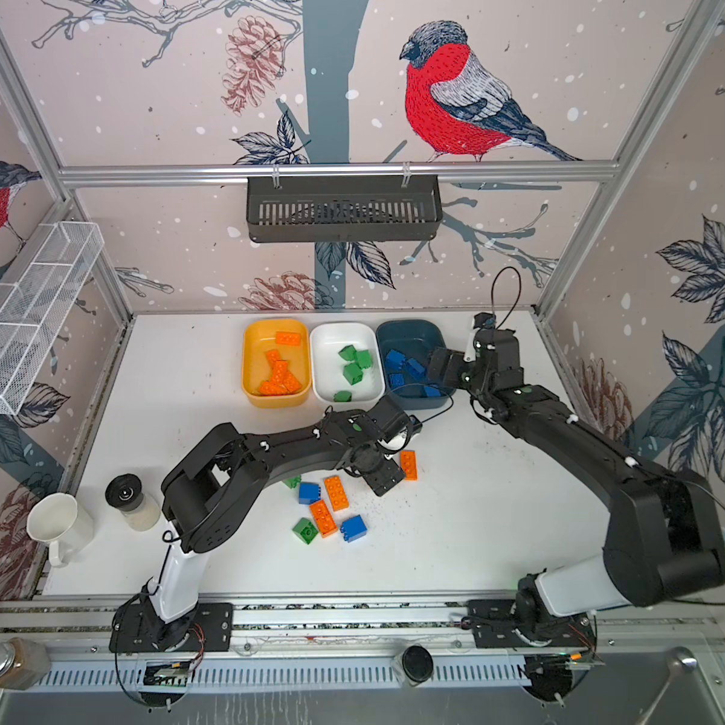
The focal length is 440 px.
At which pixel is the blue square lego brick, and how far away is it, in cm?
(393, 357), 109.3 cm
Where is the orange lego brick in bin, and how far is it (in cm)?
(283, 338), 115.5 cm
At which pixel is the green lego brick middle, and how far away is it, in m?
(364, 357), 1.096 m
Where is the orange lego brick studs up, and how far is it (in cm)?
(336, 490), 88.5 cm
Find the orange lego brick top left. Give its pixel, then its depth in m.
(273, 386), 1.063 m
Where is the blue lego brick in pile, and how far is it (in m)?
(306, 489), 0.895 m
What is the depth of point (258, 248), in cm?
112.6
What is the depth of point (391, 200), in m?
0.962
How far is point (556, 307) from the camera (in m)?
1.230
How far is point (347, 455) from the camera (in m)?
0.636
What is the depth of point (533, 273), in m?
1.188
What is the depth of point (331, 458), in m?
0.620
